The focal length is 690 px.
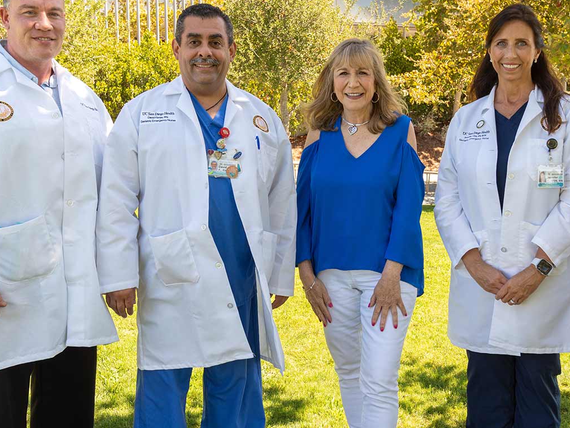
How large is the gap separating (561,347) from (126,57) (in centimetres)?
1855

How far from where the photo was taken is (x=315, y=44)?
62.1ft

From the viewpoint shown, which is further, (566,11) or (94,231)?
(566,11)

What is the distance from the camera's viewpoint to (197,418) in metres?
4.84

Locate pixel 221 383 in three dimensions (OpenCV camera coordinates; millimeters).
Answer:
(-342, 920, 3780)

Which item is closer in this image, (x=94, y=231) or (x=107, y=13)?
(x=94, y=231)

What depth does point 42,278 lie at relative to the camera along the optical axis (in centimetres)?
340

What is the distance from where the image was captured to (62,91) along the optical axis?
3545 millimetres

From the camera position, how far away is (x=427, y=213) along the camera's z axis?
13.9 metres

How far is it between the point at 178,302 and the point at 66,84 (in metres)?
1.25

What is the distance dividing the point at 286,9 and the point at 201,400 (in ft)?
49.7

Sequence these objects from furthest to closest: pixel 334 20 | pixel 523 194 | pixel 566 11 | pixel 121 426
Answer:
1. pixel 334 20
2. pixel 566 11
3. pixel 121 426
4. pixel 523 194

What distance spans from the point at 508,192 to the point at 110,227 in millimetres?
1963

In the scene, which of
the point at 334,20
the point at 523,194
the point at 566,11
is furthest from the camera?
the point at 334,20

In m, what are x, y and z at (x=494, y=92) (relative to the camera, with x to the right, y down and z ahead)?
(1.10, -0.63, 3.57)

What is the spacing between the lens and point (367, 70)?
3.49 metres

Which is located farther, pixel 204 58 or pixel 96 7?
pixel 96 7

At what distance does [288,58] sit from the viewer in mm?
18848

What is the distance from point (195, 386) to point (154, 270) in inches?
83.1

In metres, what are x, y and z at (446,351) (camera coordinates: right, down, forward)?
(1.44, 1.22, 6.10)

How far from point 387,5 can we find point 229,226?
29640 mm

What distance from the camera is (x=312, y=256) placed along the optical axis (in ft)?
11.9

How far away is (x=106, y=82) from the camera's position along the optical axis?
64.7ft
